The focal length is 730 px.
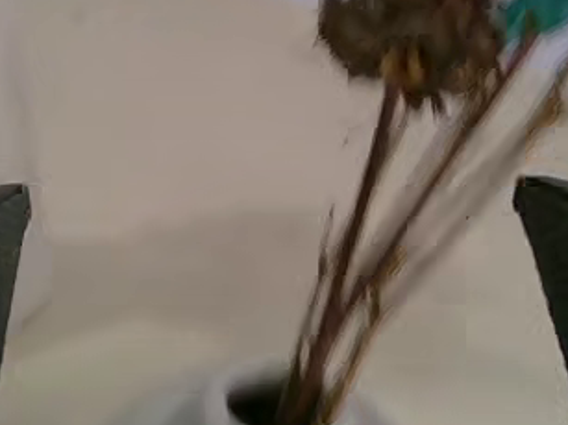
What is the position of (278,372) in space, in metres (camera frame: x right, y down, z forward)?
(-0.001, 0.031, 0.148)

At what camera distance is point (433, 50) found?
135 mm

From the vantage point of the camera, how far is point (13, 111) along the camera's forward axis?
242 mm

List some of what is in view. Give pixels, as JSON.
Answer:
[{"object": "stems", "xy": [358, 198]}]

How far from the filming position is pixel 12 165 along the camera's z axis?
0.25 metres

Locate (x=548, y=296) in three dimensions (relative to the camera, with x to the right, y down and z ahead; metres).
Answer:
(0.035, 0.011, 0.102)

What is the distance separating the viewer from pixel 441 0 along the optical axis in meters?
0.13

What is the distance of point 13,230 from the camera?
96 mm

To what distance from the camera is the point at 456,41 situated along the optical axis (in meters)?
0.14

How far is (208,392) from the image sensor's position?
0.14 meters

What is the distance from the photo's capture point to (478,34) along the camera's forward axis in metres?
0.14
